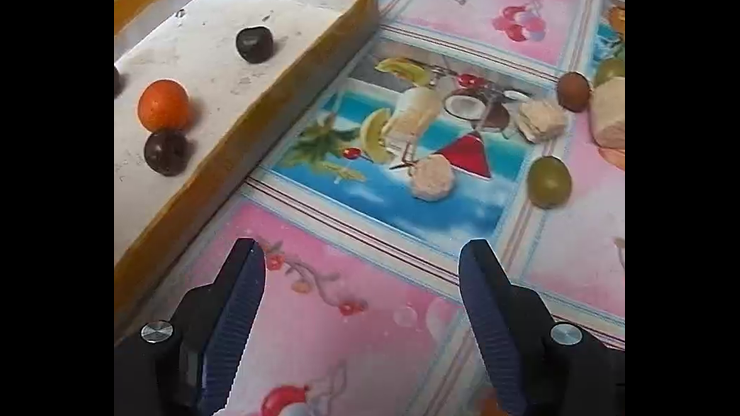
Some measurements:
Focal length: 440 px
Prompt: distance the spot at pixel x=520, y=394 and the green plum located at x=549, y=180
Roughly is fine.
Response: They're about 15 centimeters apart.

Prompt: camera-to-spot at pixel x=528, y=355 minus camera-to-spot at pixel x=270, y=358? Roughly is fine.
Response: I'd say -11 centimeters.

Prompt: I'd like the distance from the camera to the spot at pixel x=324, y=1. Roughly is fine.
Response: Somewhere near 30 centimeters.

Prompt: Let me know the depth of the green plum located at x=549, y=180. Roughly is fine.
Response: It's roughly 20 centimeters from the lens.

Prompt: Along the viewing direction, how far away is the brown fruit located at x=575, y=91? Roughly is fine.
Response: About 23 centimeters.

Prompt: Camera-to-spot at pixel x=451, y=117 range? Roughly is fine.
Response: It's about 25 centimeters away.

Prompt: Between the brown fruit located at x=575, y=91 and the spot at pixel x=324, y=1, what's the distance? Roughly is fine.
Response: About 19 centimeters apart.

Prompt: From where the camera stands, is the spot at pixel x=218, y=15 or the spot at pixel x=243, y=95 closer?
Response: It's the spot at pixel x=243, y=95.

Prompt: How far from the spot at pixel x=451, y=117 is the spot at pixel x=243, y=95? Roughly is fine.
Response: Close to 13 centimeters.

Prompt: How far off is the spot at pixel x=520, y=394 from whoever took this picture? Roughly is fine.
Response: Maybe 7 centimeters.

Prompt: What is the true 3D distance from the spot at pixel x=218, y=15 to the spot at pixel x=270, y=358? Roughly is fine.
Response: They're about 27 centimeters apart.

